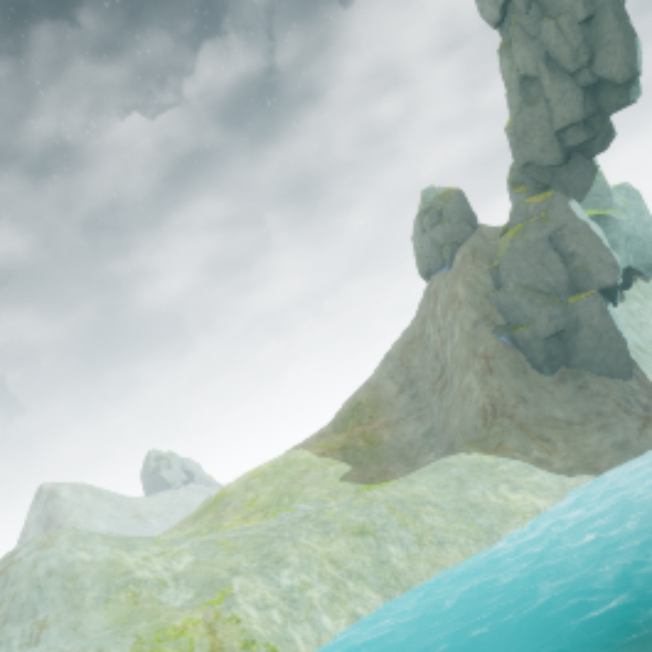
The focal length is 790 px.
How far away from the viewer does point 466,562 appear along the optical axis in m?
31.6

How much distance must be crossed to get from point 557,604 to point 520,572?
7.44 ft

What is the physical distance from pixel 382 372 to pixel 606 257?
15.7 meters

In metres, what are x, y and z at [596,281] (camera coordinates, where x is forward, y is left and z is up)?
(45.05, -14.42, 1.91)

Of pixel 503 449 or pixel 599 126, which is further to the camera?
pixel 599 126

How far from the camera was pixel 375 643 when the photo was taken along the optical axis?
2791cm

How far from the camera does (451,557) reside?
31.9 metres

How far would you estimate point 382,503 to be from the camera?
34.9 m

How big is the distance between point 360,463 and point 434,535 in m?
13.7

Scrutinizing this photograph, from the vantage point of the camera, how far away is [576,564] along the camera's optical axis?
102 ft

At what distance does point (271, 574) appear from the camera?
30.3 meters

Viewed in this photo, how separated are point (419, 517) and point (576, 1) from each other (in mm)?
30488

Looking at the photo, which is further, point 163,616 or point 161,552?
point 161,552

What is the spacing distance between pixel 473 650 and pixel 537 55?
35.4 meters

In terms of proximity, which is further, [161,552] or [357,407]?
[357,407]

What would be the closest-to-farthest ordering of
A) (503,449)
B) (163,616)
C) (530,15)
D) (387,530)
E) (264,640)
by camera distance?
(264,640) → (163,616) → (387,530) → (503,449) → (530,15)

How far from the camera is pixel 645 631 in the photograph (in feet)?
93.7

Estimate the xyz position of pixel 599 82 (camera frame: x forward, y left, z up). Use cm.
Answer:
(4888, -1506, 1302)

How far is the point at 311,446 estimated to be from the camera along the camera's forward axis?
5072 cm

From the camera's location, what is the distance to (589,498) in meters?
36.0

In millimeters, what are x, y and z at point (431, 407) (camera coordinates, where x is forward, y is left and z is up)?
(48889, -6356, -5329)

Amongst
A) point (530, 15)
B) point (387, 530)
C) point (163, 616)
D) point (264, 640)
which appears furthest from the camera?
point (530, 15)

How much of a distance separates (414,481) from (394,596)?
8.39m
